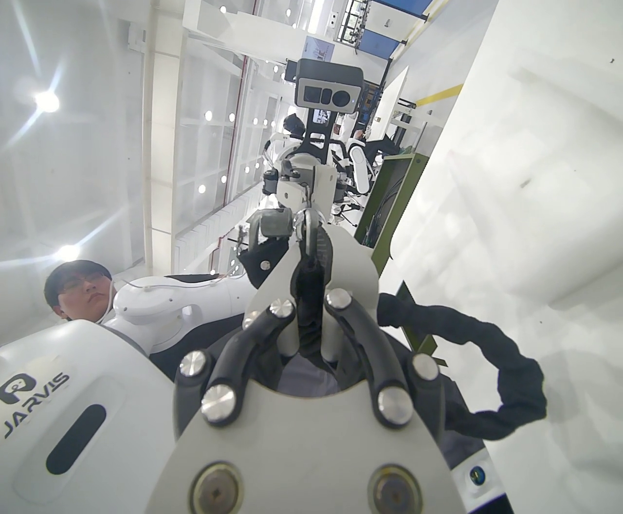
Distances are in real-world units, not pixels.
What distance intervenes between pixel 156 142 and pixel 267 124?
10.478ft

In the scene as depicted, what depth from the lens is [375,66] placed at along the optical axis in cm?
547.4

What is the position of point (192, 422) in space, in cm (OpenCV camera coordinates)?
(-2.9, 4.3, 5.4)

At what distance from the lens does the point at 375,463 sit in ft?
0.155

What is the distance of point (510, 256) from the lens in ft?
0.690

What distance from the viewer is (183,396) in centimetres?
6.2

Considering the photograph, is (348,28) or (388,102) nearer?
(388,102)

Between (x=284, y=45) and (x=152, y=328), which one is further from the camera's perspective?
(x=284, y=45)

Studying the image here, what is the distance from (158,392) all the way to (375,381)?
1.138 ft

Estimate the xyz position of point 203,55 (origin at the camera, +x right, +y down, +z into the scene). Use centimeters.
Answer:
(-191.5, -340.6, 392.9)

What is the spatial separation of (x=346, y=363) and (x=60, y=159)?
4034 millimetres

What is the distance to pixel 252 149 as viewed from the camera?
6065 mm

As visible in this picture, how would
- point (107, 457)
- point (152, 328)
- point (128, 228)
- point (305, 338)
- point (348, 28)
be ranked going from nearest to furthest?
point (305, 338) < point (107, 457) < point (152, 328) < point (128, 228) < point (348, 28)

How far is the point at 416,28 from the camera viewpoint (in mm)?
4194

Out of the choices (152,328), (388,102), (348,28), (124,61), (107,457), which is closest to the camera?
(107,457)

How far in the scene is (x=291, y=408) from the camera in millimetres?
58

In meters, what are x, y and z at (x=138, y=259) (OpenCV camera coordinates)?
(-3.263, 0.241, 4.282)

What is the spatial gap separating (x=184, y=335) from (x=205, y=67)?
5293mm

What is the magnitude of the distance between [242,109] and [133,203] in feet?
10.958

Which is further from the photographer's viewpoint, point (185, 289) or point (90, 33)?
point (90, 33)

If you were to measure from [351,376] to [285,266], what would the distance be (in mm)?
54

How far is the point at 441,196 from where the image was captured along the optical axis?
16.66 inches

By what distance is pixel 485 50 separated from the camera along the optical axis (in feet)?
1.310
